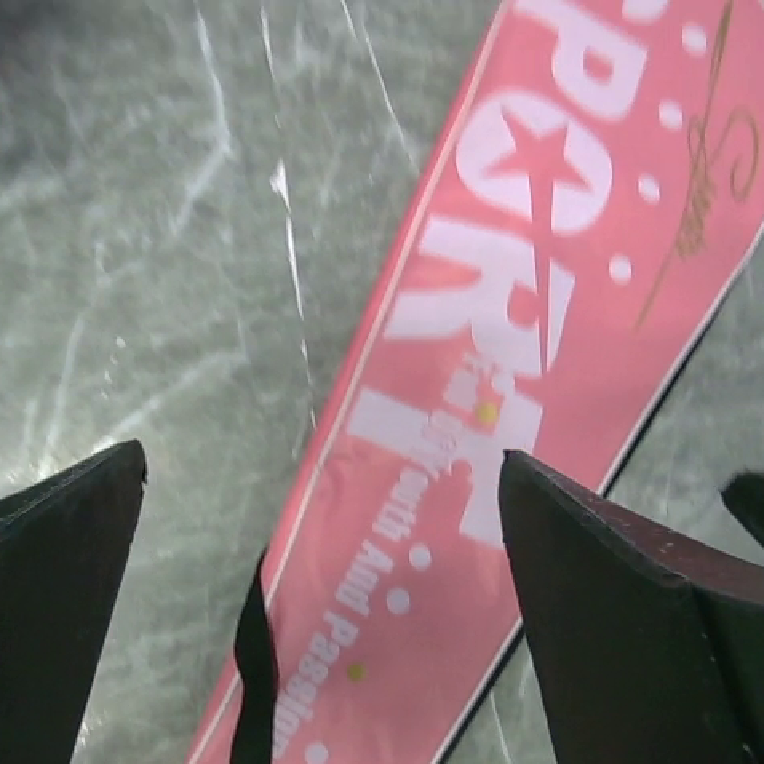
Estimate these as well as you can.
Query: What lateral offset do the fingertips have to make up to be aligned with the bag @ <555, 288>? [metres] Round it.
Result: Close to 0.13 metres right.
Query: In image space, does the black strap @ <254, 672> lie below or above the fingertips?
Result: The black strap @ <254, 672> appears below the fingertips in the photo.
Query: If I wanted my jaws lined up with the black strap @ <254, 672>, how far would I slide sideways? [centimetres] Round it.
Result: Close to 4 centimetres left.
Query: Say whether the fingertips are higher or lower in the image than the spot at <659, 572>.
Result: The fingertips are higher in the image.
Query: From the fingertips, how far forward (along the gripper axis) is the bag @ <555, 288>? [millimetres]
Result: The bag @ <555, 288> is 199 millimetres ahead.
